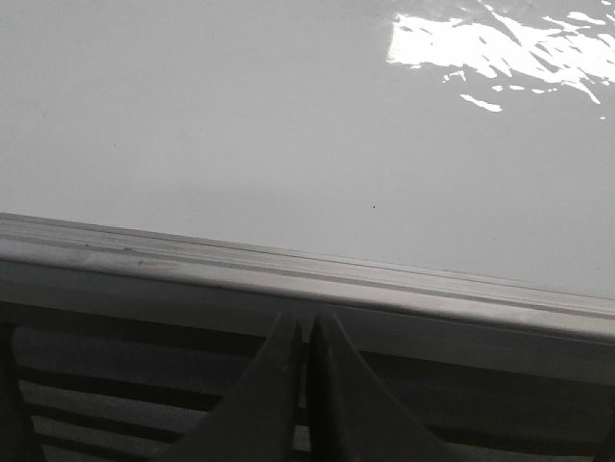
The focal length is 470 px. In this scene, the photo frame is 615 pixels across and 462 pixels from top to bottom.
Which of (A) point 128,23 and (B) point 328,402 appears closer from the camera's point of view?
(B) point 328,402

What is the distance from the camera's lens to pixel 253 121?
204 mm

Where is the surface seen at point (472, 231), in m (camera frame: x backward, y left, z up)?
(-0.199, -0.069, -0.008)

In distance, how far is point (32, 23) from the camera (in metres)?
0.209

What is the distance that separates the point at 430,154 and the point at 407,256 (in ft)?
0.147

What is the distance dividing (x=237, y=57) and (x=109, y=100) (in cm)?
5.8

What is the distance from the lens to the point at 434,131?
0.671ft

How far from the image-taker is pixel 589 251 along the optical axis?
7.77 inches

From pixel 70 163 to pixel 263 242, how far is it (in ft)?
0.290

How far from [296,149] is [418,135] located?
0.173 feet

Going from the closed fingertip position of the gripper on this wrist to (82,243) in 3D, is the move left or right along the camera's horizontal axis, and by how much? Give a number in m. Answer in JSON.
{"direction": "left", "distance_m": 0.090}

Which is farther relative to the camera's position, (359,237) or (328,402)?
(359,237)

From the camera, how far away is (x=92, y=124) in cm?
20.4

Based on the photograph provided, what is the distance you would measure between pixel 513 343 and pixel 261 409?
5.57 inches

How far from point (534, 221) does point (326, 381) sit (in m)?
0.149

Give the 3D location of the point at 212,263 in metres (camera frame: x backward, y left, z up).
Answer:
(-0.186, 0.037, -0.020)

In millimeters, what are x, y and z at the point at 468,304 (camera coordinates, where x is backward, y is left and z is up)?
(-187, -63, -36)

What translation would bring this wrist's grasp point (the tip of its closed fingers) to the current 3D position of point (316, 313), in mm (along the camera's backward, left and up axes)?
(-66, -4, -6)

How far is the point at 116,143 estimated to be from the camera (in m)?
0.203

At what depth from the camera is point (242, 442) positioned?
0.210ft

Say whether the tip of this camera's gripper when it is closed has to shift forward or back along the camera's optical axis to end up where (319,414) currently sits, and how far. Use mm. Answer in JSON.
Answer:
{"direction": "back", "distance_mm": 27}

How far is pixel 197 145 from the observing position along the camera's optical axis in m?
0.203

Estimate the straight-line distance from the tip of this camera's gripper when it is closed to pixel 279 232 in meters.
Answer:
0.088

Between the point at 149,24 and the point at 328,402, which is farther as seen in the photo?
the point at 149,24

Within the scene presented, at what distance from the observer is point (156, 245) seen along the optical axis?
19.4 centimetres
